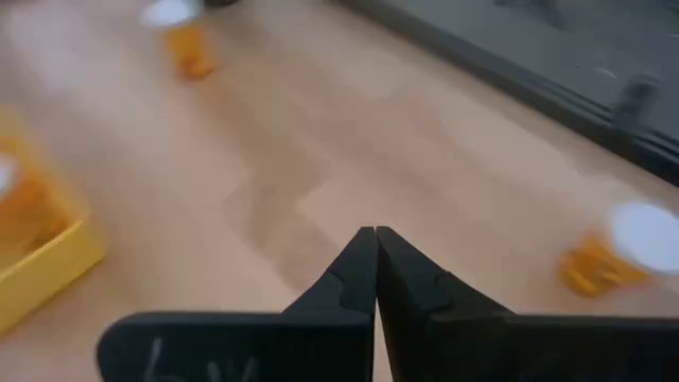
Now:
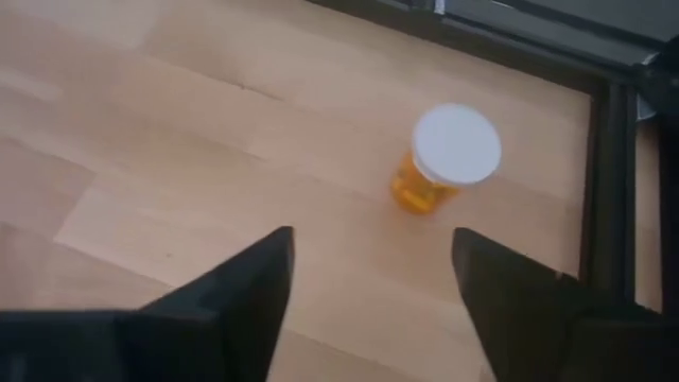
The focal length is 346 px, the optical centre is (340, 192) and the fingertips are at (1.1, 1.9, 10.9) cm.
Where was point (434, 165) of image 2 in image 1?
[636, 251]
